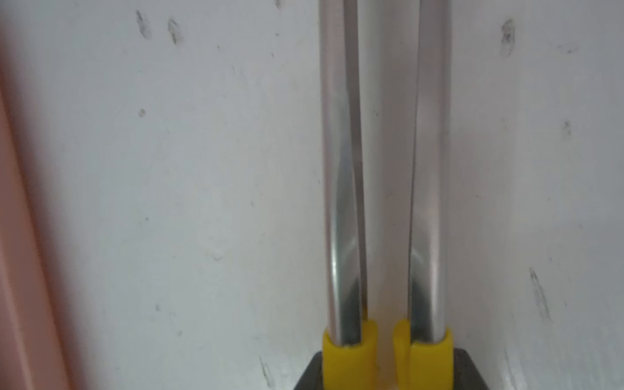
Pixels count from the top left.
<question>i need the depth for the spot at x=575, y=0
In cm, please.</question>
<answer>7.2 cm</answer>
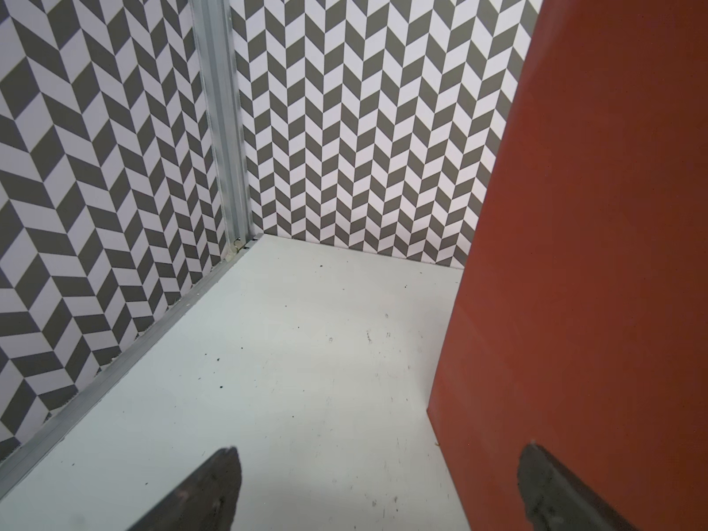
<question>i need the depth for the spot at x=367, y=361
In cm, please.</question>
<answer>26.0 cm</answer>
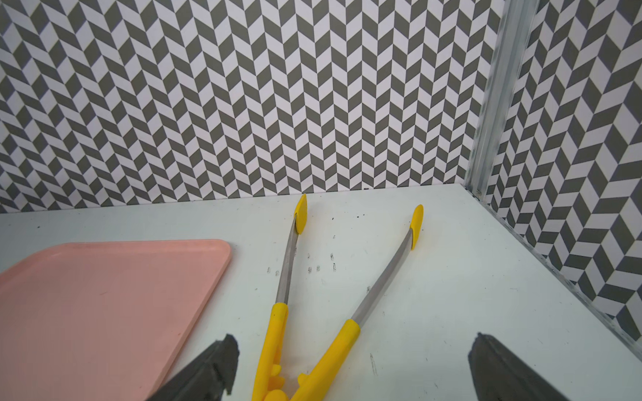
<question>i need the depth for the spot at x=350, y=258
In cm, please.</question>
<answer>31.5 cm</answer>
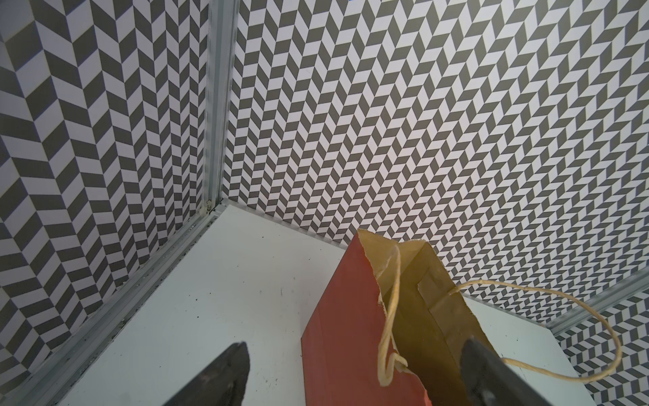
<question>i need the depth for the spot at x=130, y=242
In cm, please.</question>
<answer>35.7 cm</answer>
